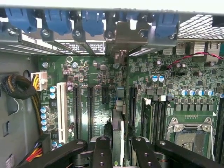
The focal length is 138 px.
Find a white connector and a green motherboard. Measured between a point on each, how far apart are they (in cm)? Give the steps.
White connector: pixel (62, 108), depth ≈ 19.3 cm
Green motherboard: pixel (98, 70), depth ≈ 20.0 cm
Offset across the image ≈ 7.4 cm
Depth offset = 20.0 - 19.3 = 0.7 cm
Total distance = √(offset across the image² + depth offset²) = √(7.4² + 0.7²) = 7.4 cm
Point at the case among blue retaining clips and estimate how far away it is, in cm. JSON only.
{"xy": [131, 35], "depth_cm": 8.9}
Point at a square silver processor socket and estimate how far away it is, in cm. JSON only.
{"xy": [190, 131], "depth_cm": 21.7}
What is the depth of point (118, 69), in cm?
20.1
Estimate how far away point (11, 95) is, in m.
0.137
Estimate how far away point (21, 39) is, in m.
0.088
